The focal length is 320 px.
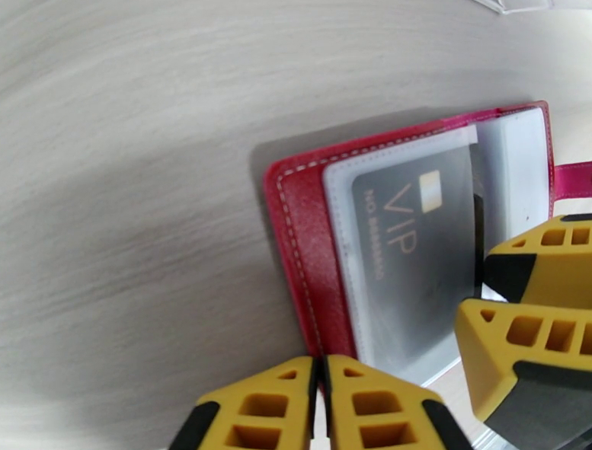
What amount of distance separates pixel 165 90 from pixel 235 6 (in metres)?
0.028

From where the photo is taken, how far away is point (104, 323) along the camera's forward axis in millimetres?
64

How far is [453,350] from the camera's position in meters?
0.109

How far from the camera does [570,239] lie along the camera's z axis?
0.255 feet

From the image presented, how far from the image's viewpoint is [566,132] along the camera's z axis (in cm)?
15.6

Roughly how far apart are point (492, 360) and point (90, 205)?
0.339 feet

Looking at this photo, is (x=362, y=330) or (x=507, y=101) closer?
(x=362, y=330)

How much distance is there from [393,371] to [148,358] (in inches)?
3.04

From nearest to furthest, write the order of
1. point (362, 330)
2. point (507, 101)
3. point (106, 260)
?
point (106, 260)
point (362, 330)
point (507, 101)

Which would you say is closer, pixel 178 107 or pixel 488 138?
pixel 178 107

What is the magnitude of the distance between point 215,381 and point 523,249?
109 millimetres

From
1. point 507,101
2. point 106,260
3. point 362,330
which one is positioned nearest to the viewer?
point 106,260

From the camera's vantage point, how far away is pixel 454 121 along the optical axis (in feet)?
0.295

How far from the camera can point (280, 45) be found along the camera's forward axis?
70mm

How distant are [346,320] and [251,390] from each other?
0.108ft

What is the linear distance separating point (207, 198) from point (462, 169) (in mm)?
78

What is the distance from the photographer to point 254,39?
6.8 cm

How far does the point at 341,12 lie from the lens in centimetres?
7.5

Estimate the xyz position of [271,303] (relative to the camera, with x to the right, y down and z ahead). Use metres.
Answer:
(-0.006, 0.020, 0.082)

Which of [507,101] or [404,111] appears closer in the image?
[404,111]

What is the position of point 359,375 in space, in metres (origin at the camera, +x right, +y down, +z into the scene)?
(0.016, 0.039, 0.076)

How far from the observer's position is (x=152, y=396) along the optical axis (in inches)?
2.84

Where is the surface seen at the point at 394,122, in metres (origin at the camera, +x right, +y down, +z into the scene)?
(0.029, -0.030, 0.088)
